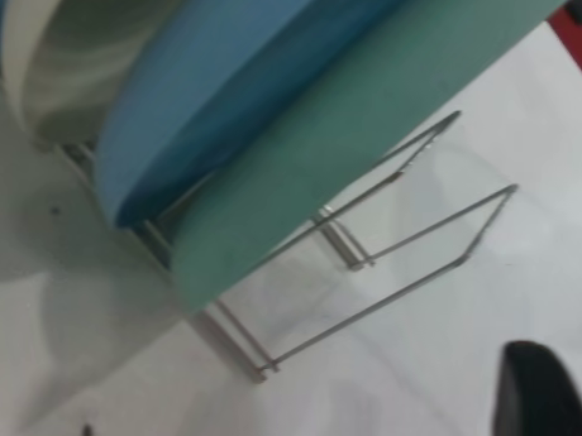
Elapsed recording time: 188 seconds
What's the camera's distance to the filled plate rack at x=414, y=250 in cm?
42.7 cm
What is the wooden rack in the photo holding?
Plates, but the rack is metal wire
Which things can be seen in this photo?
Plates, a wire rack, a pale surface
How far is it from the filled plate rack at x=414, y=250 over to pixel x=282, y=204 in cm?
24.0 cm
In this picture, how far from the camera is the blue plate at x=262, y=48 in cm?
17.8 cm
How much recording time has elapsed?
188 seconds
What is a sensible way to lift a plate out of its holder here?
Grip the rim and pull straight out
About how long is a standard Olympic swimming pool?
A standard Olympic swimming pool is 50 metres long.
